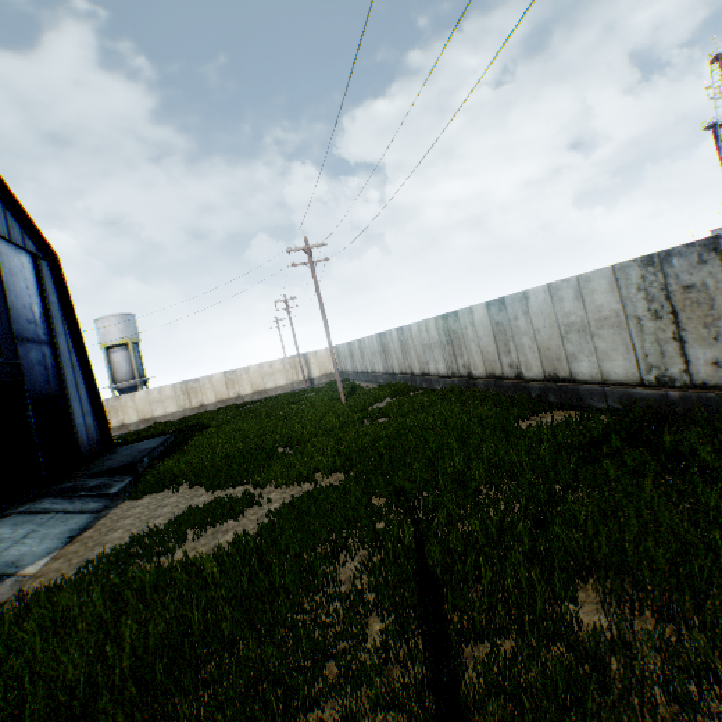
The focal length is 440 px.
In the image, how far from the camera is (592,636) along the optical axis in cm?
427

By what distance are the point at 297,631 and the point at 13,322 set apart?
61.7 feet

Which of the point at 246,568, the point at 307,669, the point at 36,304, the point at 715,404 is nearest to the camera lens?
the point at 307,669

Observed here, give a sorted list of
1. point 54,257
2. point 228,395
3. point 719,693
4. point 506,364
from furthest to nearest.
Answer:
point 228,395 → point 54,257 → point 506,364 → point 719,693

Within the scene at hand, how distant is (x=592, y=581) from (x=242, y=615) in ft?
14.5

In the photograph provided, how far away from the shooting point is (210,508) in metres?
11.6

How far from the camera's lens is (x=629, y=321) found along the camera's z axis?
33.3 ft

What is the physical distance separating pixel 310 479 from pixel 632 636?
8.73 m

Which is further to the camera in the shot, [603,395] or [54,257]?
[54,257]

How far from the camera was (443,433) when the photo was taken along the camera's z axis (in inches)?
497

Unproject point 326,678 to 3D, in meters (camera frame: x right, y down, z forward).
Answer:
(-0.34, 3.26, 4.88)

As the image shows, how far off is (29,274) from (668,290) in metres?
25.1

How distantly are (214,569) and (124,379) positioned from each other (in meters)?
49.3

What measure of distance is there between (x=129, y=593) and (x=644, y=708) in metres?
6.54

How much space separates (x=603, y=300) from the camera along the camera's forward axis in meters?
10.8

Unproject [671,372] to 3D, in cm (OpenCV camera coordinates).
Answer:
(675, 24, 948)

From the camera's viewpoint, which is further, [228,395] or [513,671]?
[228,395]

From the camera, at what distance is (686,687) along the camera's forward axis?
3.61 m

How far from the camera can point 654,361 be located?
981 centimetres

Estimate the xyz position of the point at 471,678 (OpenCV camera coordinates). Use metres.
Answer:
(0.98, 2.77, 4.10)

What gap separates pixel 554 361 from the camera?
1319 centimetres

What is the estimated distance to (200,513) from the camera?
36.9ft

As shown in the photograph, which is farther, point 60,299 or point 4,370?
point 60,299
